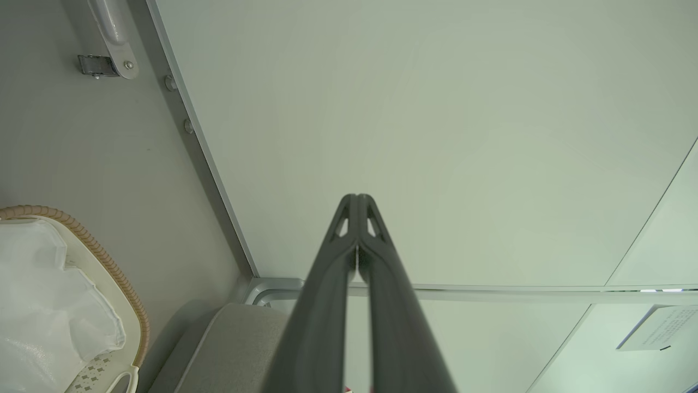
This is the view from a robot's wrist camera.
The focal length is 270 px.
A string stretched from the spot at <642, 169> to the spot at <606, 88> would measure two hundred twenty-nine millimetres.
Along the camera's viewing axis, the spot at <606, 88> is four hundred seventy-seven millimetres out.
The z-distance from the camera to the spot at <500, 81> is four hundred ninety-nine millimetres.
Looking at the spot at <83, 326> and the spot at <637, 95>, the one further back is the spot at <637, 95>.
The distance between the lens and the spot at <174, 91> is six hundred thirty-nine millimetres.
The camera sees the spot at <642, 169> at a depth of five hundred fifty millimetres.
